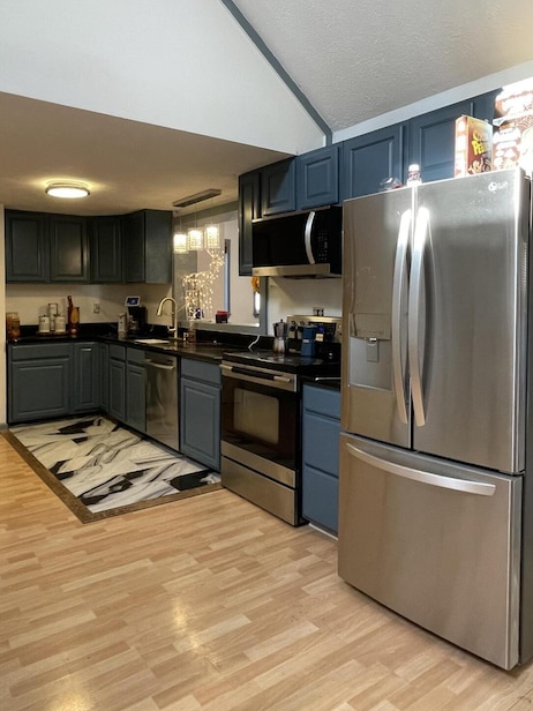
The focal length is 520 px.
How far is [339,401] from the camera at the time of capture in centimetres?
263

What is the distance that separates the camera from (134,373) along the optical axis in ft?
15.2

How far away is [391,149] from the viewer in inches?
107

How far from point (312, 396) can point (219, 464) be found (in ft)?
3.66

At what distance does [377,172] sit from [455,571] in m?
1.97

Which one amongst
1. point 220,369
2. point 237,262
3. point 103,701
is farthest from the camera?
point 237,262

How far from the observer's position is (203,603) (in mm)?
2234

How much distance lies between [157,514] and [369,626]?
55.7 inches

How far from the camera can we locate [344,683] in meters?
1.82

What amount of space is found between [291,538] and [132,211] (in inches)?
150

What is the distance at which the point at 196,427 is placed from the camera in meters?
3.82

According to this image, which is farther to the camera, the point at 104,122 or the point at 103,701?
the point at 104,122

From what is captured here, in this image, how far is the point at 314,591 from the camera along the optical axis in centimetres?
235

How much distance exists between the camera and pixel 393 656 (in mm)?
1971

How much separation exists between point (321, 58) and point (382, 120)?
0.53 metres

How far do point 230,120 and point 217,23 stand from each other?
1.68 ft

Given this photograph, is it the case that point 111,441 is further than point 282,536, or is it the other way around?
point 111,441

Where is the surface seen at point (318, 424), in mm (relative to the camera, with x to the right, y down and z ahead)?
(272, 354, 2768)

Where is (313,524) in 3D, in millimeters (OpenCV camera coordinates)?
(254, 930, 2967)

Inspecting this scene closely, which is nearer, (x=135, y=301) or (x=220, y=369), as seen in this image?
(x=220, y=369)

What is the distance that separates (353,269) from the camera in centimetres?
221

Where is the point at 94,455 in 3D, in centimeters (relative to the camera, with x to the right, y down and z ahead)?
(-137, 78, 410)

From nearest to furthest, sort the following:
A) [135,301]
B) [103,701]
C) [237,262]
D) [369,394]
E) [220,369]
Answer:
[103,701] → [369,394] → [220,369] → [237,262] → [135,301]
